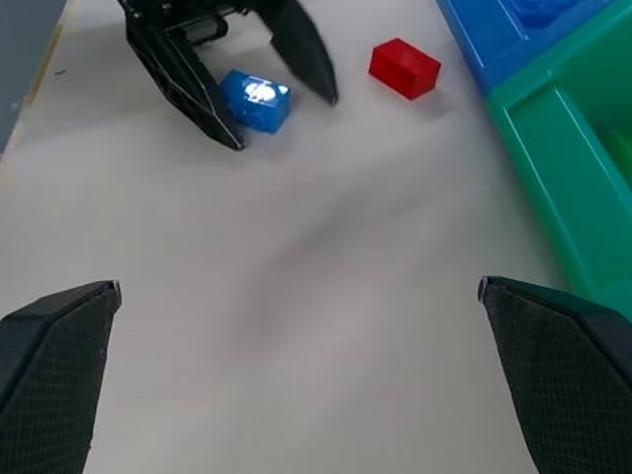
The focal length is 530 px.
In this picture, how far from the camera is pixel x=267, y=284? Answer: 20.8 centimeters
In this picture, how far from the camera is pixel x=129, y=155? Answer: 24.6 centimeters
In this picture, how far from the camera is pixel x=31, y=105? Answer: 25.8 centimeters
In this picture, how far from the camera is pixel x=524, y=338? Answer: 9.0 centimeters
